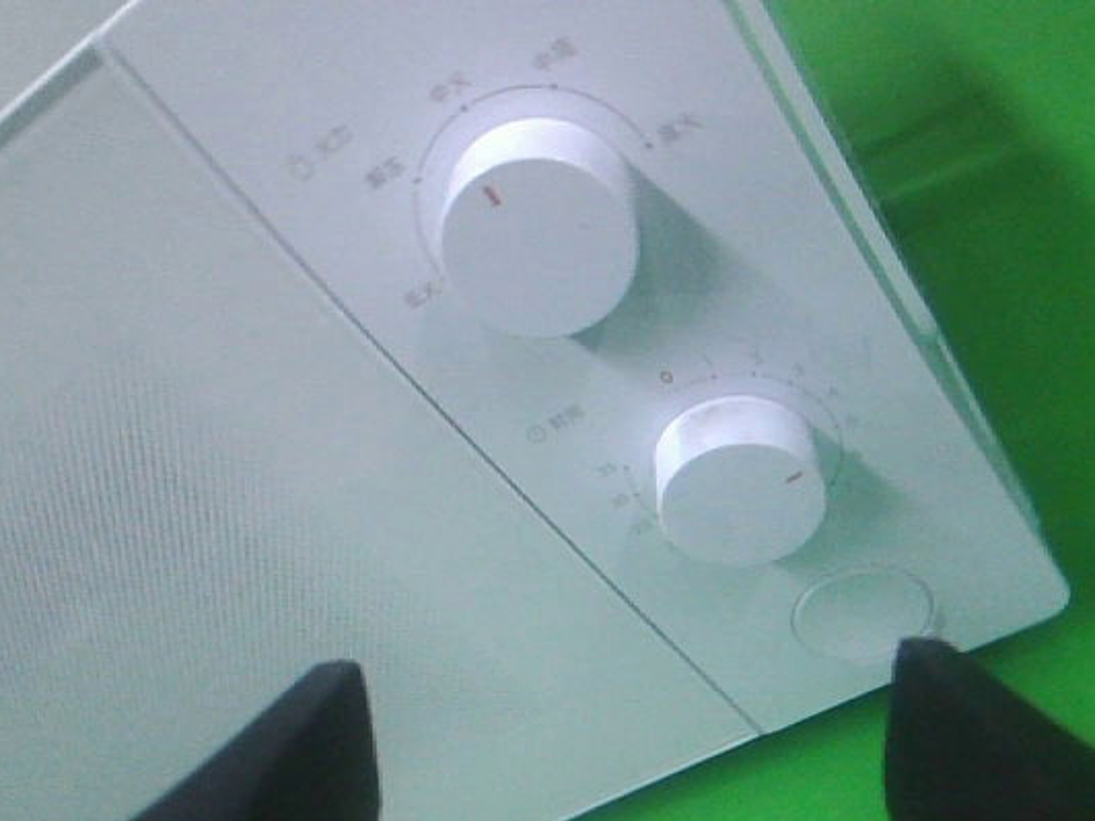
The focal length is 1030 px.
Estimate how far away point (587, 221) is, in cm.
18.1
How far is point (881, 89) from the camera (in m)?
0.55
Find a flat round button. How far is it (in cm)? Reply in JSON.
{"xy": [865, 610], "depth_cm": 25.8}
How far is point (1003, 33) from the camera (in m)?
0.51
